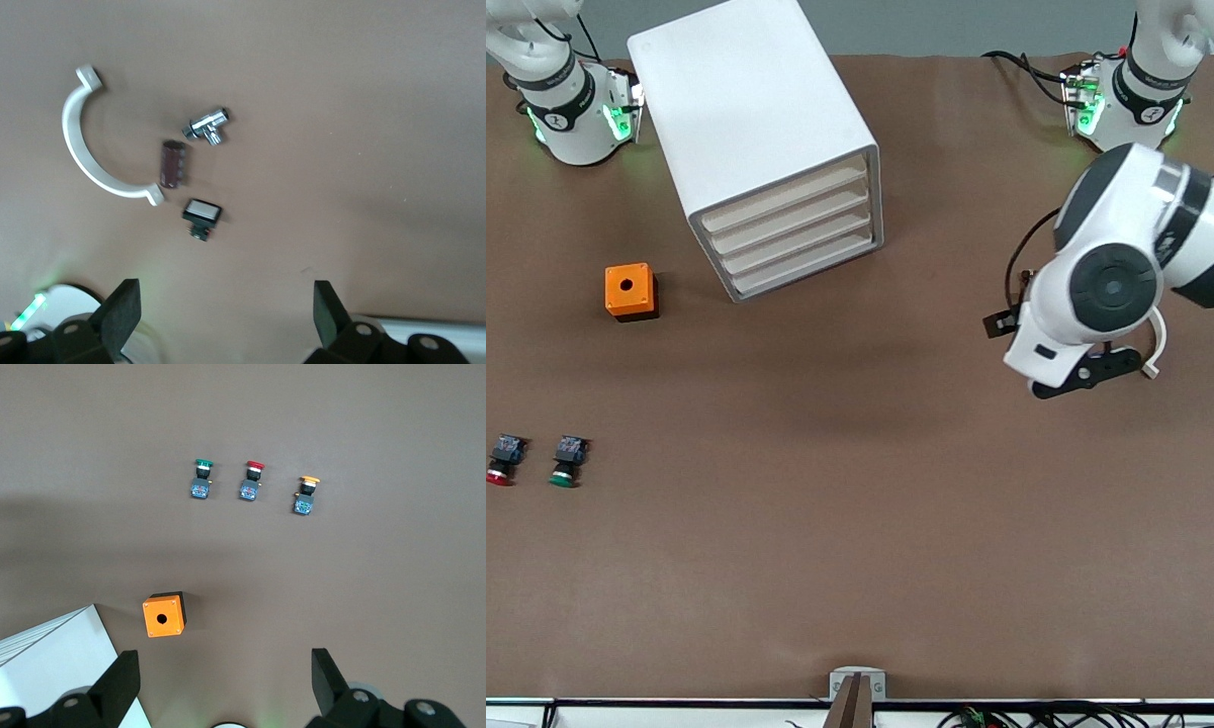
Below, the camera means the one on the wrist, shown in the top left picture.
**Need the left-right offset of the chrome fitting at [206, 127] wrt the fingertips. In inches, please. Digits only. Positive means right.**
-1.4

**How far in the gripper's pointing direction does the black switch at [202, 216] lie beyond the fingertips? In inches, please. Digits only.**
9.5

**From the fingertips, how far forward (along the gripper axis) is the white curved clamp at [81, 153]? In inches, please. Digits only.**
10.4

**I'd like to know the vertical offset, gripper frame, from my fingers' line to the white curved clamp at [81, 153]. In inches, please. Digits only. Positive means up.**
3.3

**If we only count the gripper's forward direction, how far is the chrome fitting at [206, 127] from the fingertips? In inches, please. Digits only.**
8.0

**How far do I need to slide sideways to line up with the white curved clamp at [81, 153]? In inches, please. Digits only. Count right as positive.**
-8.9

